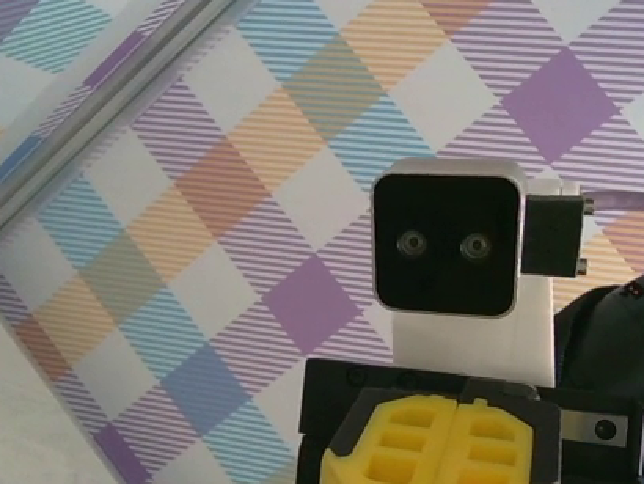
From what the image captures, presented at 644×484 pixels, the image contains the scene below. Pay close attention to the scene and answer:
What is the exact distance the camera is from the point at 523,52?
0.658 metres

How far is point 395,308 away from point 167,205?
0.631 meters

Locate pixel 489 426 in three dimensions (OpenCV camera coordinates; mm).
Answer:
(41, 45, 144)

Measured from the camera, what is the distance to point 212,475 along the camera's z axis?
0.763 m

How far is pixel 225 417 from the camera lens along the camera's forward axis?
75.8cm

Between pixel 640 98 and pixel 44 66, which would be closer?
pixel 640 98

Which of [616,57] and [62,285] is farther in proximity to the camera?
[62,285]

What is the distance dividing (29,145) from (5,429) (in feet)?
1.083

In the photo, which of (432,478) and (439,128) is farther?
(439,128)

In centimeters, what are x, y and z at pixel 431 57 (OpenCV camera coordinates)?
(12.0, -20.1, 68.6)

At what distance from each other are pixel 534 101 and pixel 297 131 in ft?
0.871

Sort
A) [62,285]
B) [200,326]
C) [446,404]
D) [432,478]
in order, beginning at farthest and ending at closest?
[62,285] → [200,326] → [446,404] → [432,478]

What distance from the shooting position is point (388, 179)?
17.2 centimetres

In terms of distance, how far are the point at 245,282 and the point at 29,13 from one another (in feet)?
1.129

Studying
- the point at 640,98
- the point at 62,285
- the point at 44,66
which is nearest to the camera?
the point at 640,98

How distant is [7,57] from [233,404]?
440 mm

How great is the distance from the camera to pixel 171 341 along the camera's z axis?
776 mm

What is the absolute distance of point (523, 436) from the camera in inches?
5.33

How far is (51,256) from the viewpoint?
0.818 metres

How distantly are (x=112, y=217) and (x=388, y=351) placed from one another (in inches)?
15.06

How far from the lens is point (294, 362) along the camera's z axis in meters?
0.734

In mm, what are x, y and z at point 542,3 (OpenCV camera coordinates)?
(232, -249, 652)

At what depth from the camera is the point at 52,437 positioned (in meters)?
0.684
